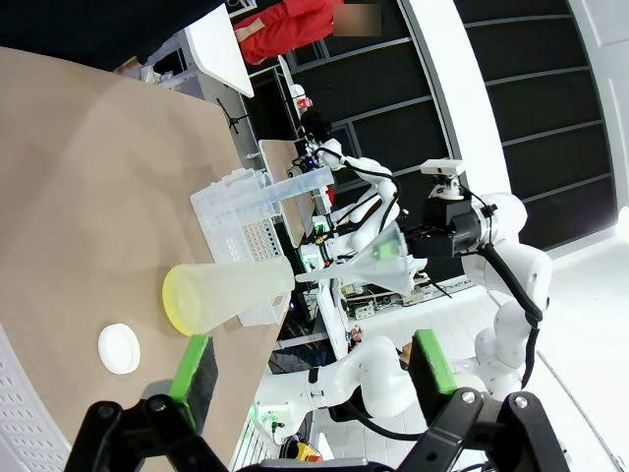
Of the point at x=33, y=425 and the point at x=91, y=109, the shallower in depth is the point at x=33, y=425.
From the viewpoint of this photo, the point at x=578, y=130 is 3.56 meters away.
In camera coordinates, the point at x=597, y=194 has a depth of 3.77 meters.
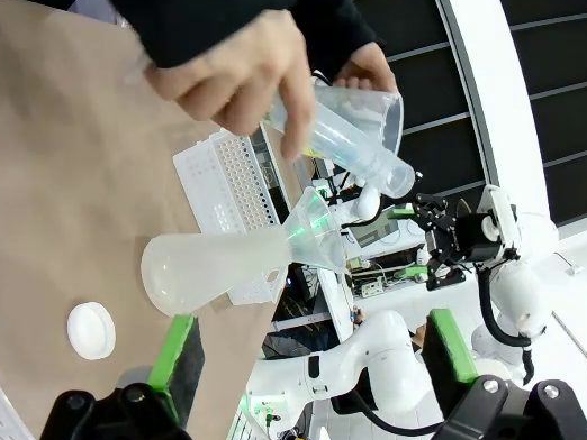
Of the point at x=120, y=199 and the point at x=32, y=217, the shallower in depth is the point at x=32, y=217.
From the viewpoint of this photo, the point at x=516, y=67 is 3.51 meters away.
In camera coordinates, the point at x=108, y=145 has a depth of 0.45 meters.
